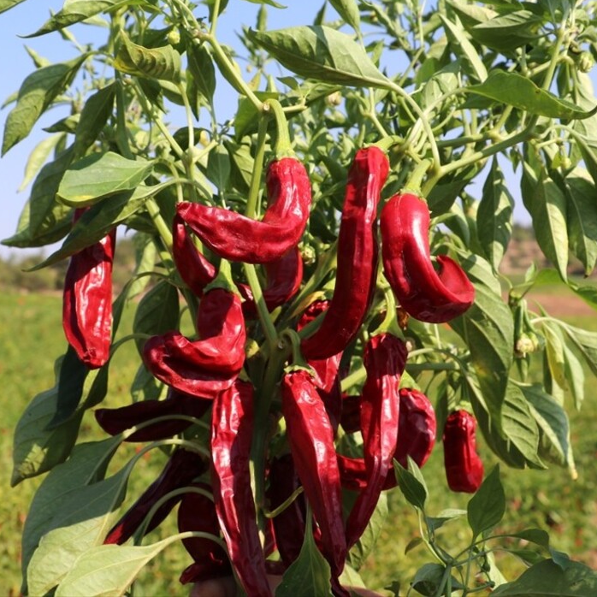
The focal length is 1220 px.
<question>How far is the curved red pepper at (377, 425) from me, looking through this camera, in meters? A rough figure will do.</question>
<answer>roughly 0.72 m</answer>
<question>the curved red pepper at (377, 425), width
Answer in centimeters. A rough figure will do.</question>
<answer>roughly 2 cm</answer>
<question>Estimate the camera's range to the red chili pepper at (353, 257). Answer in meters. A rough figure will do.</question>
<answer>roughly 0.65 m</answer>
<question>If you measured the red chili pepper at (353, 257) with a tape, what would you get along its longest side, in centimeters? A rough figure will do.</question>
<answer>roughly 11 cm</answer>
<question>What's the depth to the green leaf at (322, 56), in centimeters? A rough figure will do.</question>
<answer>roughly 64 cm</answer>
